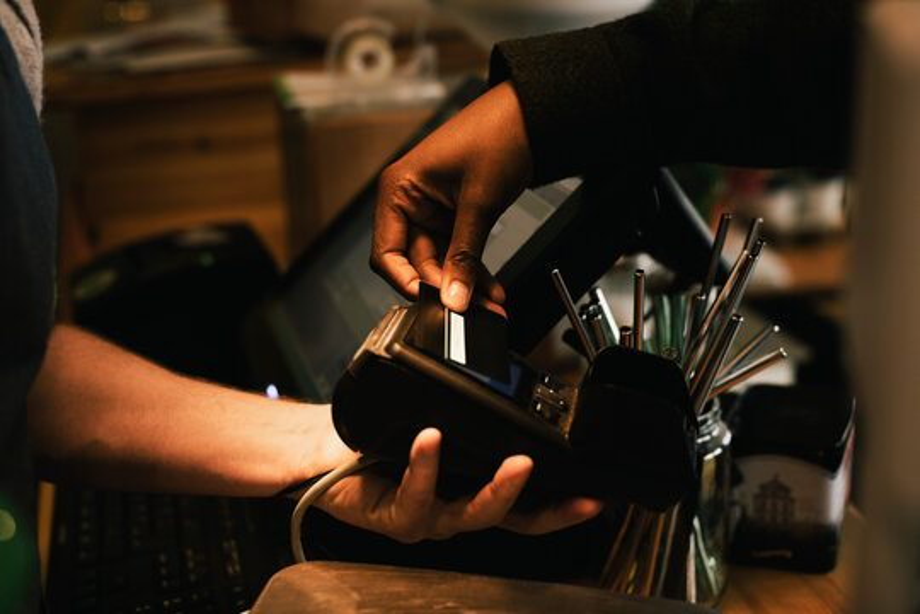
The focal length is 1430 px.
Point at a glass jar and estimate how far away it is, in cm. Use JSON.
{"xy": [711, 505], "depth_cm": 87.1}
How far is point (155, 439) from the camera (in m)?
0.971
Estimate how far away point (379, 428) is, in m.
0.752
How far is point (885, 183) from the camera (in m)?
0.480
